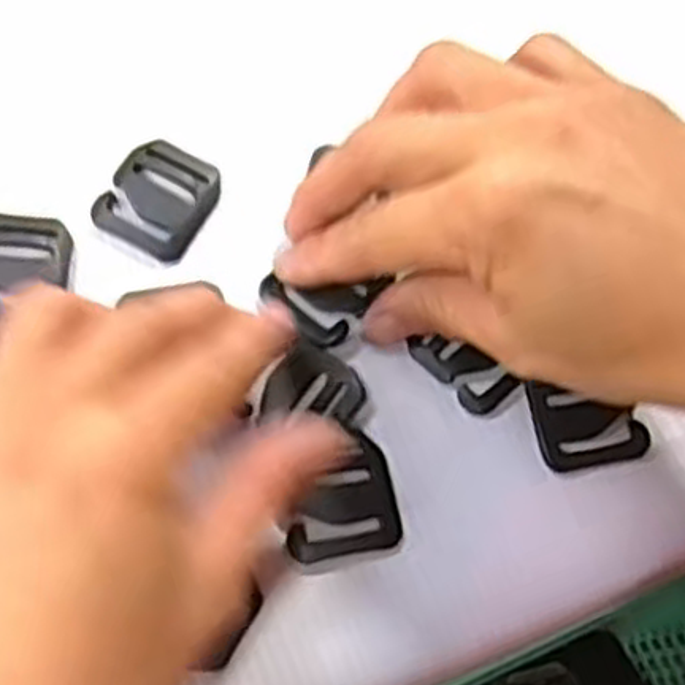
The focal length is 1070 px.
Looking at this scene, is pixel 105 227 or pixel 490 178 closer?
pixel 490 178

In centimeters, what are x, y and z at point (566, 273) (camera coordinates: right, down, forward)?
(4.9, -1.5, 24.0)

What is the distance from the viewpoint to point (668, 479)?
0.987ft

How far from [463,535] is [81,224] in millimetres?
144

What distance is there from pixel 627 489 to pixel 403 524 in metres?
0.063

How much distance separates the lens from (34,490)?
209 millimetres

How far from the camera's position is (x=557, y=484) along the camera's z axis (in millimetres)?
298

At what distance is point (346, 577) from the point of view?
0.285m

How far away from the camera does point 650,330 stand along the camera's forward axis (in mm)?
240

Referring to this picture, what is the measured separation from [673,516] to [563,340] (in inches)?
3.10

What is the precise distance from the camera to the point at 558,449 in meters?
0.303

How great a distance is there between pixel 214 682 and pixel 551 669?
20.1 centimetres

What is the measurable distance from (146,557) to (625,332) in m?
0.115

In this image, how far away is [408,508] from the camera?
294 millimetres

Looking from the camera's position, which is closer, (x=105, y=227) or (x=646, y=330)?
(x=646, y=330)

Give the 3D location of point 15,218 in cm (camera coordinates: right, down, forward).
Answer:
(-9.7, -3.6, 31.7)

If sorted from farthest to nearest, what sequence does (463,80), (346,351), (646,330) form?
(346,351) → (463,80) → (646,330)

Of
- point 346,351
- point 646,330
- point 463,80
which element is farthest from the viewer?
point 346,351

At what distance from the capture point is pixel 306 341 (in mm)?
307

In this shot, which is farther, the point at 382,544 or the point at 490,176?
the point at 382,544

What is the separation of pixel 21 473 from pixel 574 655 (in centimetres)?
28.9

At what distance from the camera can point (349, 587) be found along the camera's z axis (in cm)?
28.4

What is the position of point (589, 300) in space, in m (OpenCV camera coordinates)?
(0.054, -0.009, 0.241)
